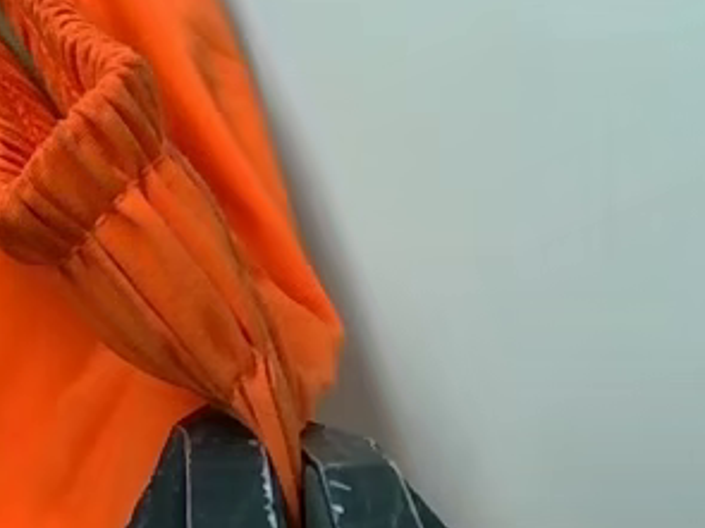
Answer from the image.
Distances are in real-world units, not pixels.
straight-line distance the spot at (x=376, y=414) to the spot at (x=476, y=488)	2.6 centimetres
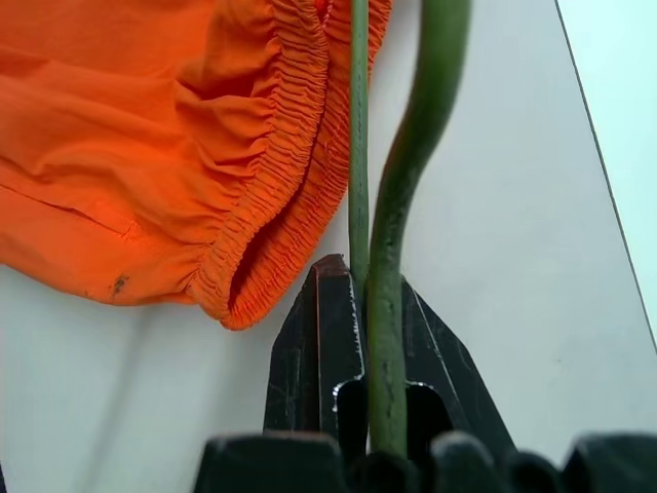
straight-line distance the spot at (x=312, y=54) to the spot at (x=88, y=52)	12.9 centimetres
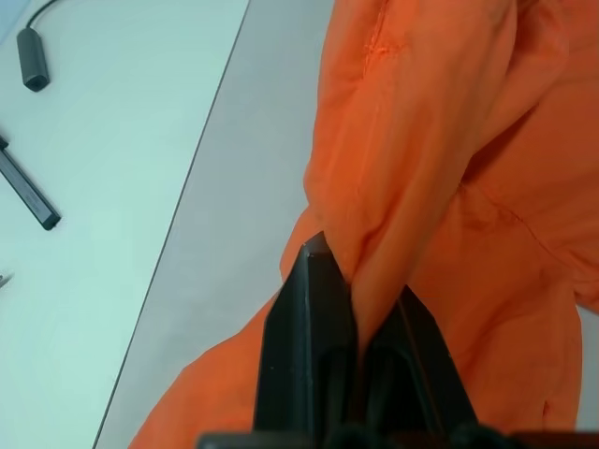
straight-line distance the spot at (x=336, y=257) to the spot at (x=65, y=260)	29.7 centimetres
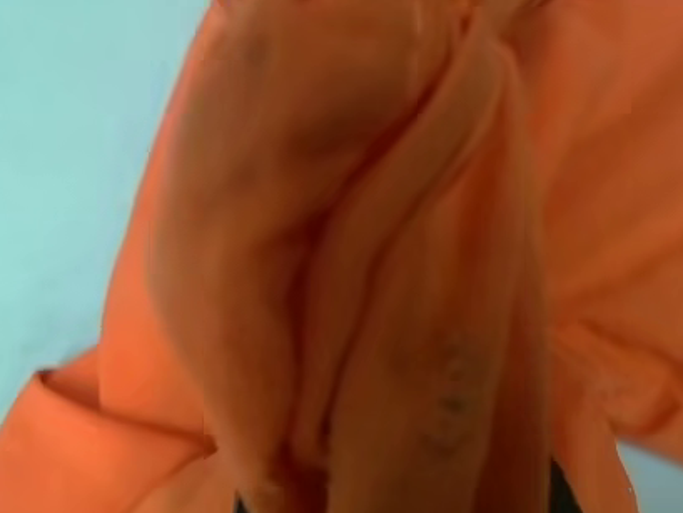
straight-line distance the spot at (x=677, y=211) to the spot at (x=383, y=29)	11.1 centimetres
